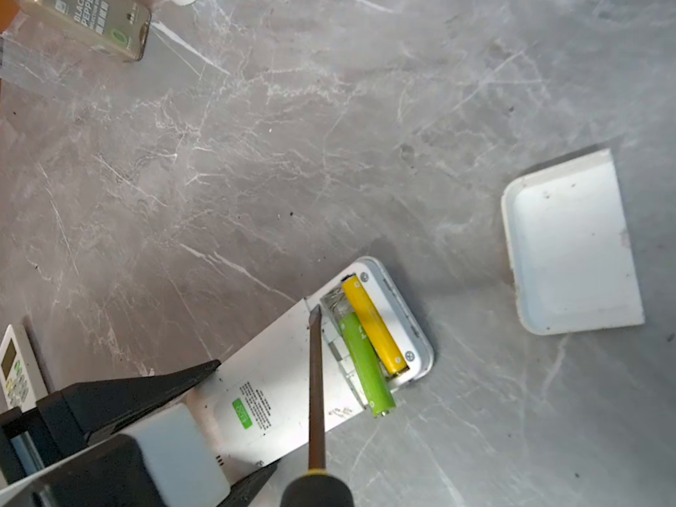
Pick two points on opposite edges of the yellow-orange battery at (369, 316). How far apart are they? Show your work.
True span ≈ 4.3 cm
Edges: (349, 278), (399, 372)
Span in pixels = √((399 − 349)² + (372 − 278)²) = 106 px
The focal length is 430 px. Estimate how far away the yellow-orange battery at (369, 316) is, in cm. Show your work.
Distance = focal length × true span ÷ span in pixels = 430 × 4.3 ÷ 106 = 17.4 cm
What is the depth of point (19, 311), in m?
0.505
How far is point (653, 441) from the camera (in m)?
0.139
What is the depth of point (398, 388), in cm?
19.2
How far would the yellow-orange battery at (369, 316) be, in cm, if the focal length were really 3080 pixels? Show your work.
Distance = focal length × true span ÷ span in pixels = 3080 × 4.3 ÷ 106 = 124.9 cm
